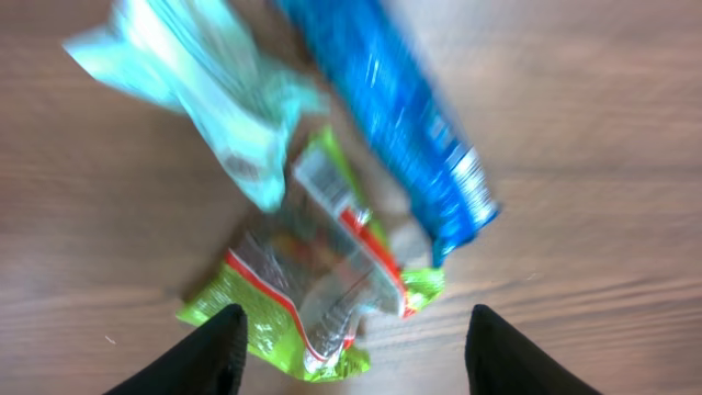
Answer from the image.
What's the image-vertical offset of the blue snack packet located at (362, 54) from the gripper's line in the wrist camera? Use a full sentence. In end-effector coordinates, the vertical delta from the gripper's pointing axis to the blue snack packet located at (362, 54) is 5.9 centimetres up.
The gripper tips — how far from the green packet located at (310, 274)? Reply in plain English. Straight-line range from the fingertips to the green packet located at (310, 274): 10.9 centimetres.
I want to know the distance between the gripper fingertips and the barcode located at (318, 175). Reply in plain English. Straight-line range from the fingertips to the barcode located at (318, 175): 12.2 centimetres.
Compute the distance along the gripper's forward axis from the finger tips to the blue snack packet located at (362, 54). Use a full sentence. Along where the gripper points, the separation between its tips and the blue snack packet located at (362, 54) is 11.1 centimetres.
